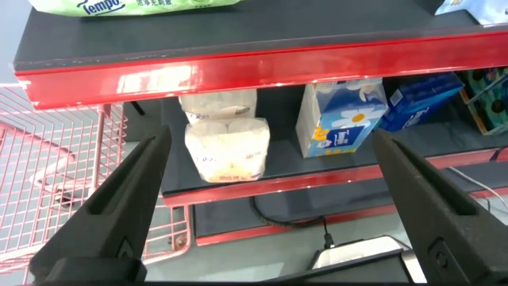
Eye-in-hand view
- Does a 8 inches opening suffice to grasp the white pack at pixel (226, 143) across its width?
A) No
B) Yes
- B
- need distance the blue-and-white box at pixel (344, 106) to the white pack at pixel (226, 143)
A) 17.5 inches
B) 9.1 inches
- B
